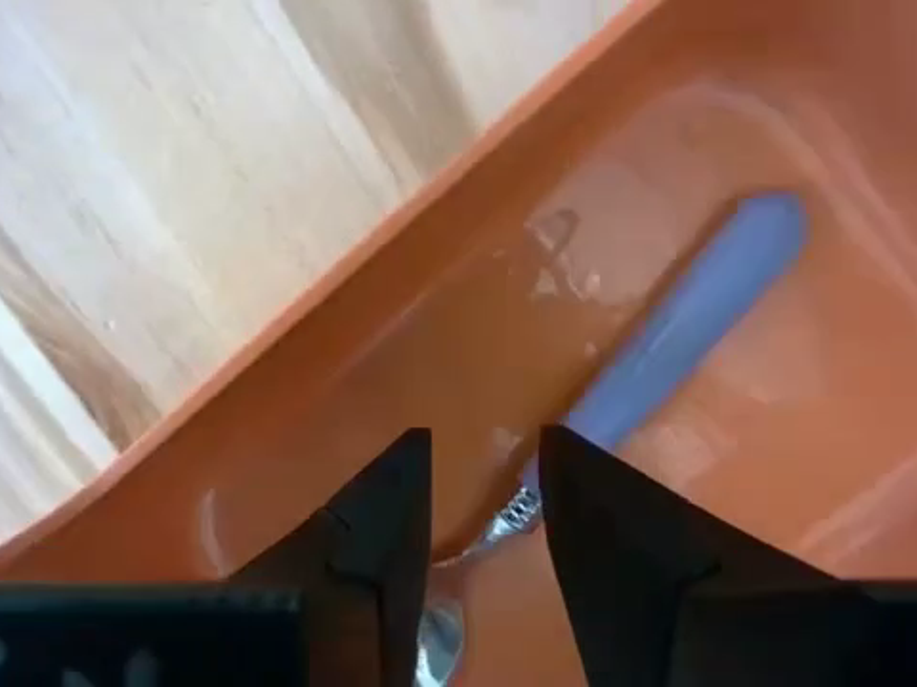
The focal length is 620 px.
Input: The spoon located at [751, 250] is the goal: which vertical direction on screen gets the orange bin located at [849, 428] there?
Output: up
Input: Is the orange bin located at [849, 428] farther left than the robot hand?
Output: no
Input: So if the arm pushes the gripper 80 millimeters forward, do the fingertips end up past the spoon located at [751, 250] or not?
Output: yes
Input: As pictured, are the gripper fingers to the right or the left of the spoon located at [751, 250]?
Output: left
